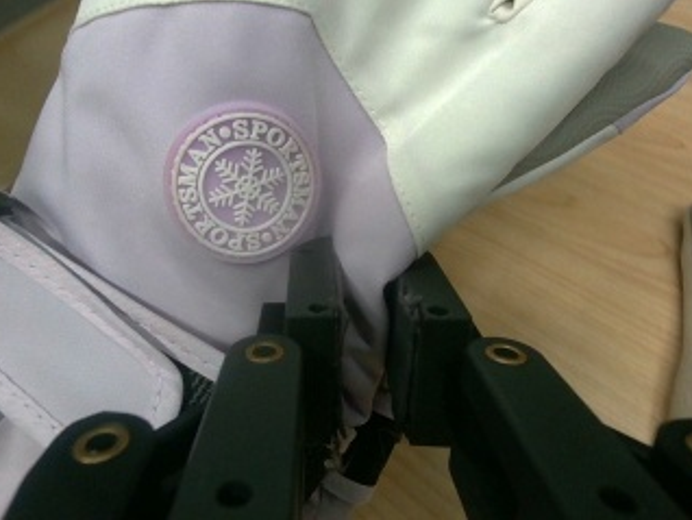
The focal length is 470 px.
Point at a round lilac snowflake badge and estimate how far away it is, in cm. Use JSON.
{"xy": [244, 181], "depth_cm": 8.6}
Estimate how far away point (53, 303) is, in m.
0.083
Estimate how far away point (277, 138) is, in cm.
8.6
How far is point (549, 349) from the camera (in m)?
0.182
